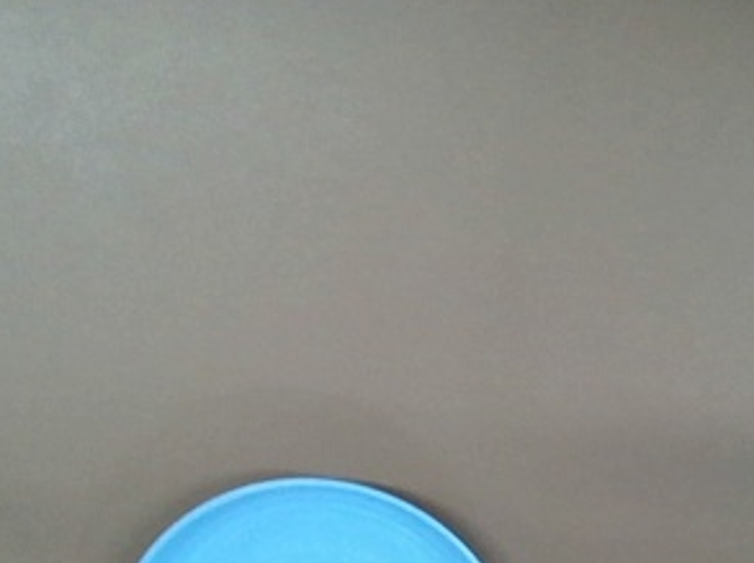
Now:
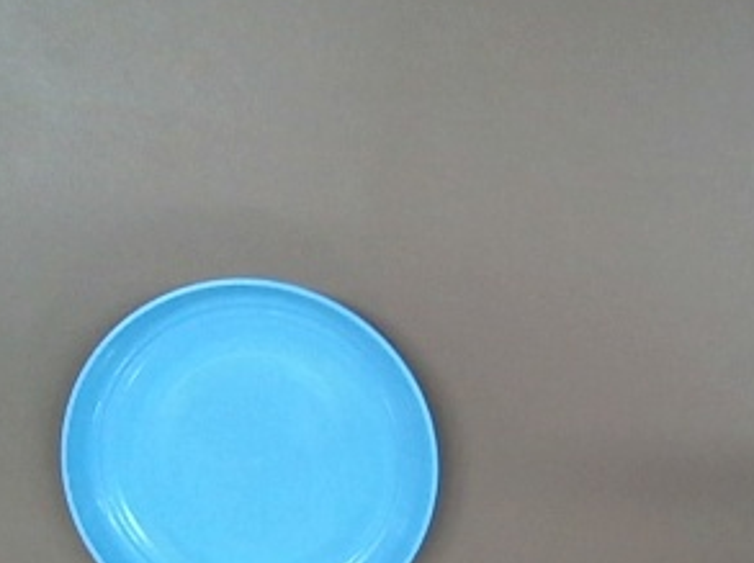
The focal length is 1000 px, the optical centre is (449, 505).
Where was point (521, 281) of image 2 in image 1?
[612, 473]
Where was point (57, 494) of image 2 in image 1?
out of view
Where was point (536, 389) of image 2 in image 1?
out of view
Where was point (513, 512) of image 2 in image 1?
out of view
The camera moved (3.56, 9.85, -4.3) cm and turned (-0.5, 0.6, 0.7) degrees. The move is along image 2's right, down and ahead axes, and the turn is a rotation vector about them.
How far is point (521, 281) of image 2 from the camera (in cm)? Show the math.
Same point in image 1: (612, 473)
Lens distortion: small
Corrected for the turn = (612, 473) rotated by (0.5, -0.6, -0.7) degrees = (601, 462)
Parallax in y = 462 - 281 = 181 px
Pixels from centre = 462 - 505 = -43 px
Depth = (focal length * move down - pixels from centre * move ahead) / parallax = (1000 * 9.85 - (-43) * (-4.3)) / 181 = (9850 - 184.9) / 181 = 9665.1 / 181 = 53.4 cm
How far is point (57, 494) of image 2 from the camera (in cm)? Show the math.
Same point in image 1: out of view, so can't triangulate
Estimated depth: about 55.1 cm
